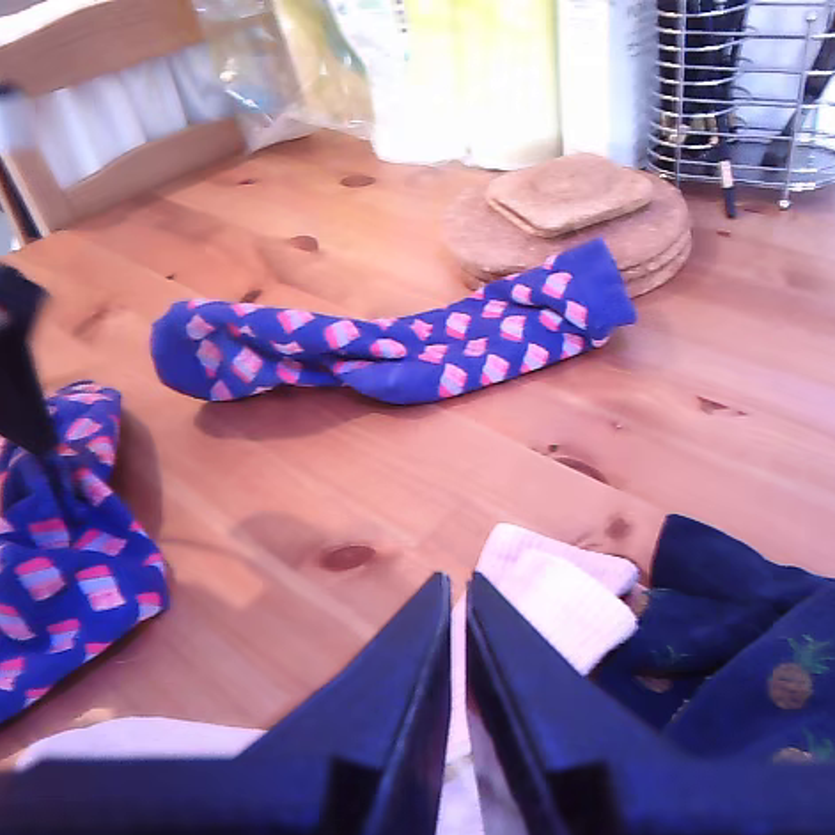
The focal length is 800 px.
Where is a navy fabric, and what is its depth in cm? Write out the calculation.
Position in the image: (217, 350)
Endpoints: (159, 373), (631, 303)
Apparent size = √((631 - 159)² + (373 - 303)²) = 477 px
True size ≈ 28.9 cm
Distance = focal length × true size / apparent size = 800 × 28.9 / 477 = 48.5 cm
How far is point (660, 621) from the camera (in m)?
0.324
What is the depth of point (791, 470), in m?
0.413
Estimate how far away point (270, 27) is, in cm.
81.4
